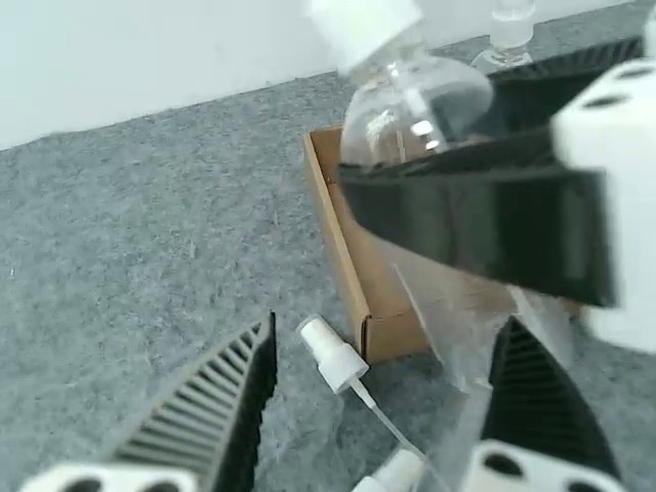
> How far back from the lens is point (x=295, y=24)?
From where the picture was taken, point (x=295, y=24) is about 18.1 in away.
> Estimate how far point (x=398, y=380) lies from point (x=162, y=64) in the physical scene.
As the crow flies, point (x=162, y=64) to point (x=398, y=380) is 14.6 in.
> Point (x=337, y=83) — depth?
The depth of point (x=337, y=83) is 18.8 in.
